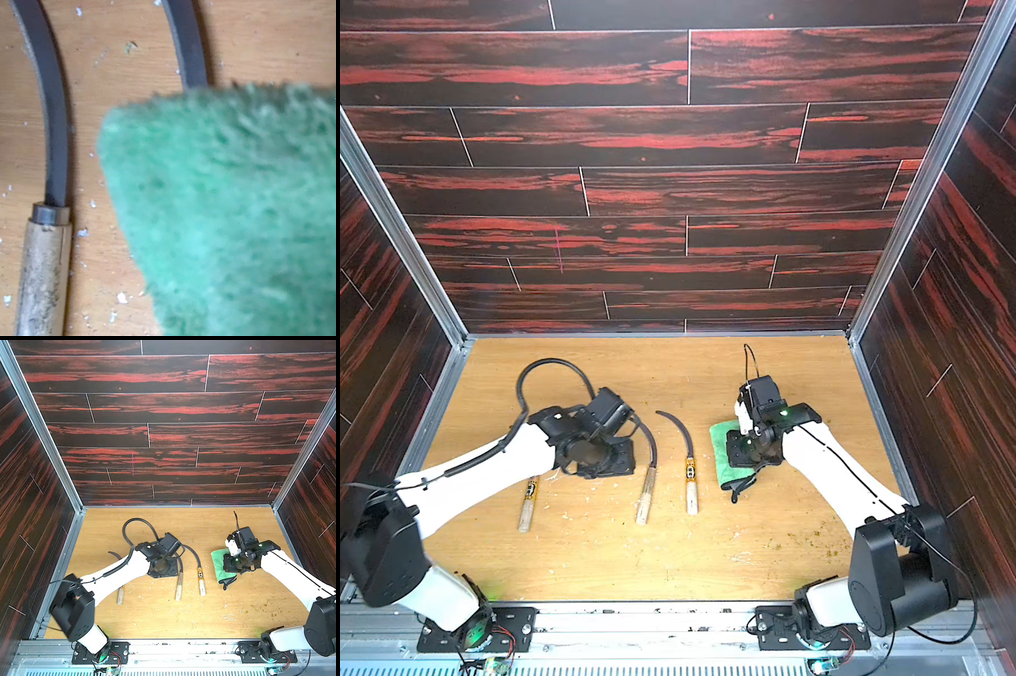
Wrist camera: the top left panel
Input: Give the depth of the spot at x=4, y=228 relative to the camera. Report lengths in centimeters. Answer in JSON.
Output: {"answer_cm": 29.3}
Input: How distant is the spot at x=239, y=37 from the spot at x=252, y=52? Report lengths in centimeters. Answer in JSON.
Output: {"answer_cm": 0.9}
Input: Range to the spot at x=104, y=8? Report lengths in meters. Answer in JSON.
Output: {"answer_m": 0.243}
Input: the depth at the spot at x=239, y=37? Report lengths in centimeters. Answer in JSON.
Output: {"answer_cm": 20.0}
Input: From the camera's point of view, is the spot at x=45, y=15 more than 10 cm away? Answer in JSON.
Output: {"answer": true}
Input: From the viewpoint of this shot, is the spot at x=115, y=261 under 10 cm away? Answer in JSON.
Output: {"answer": false}
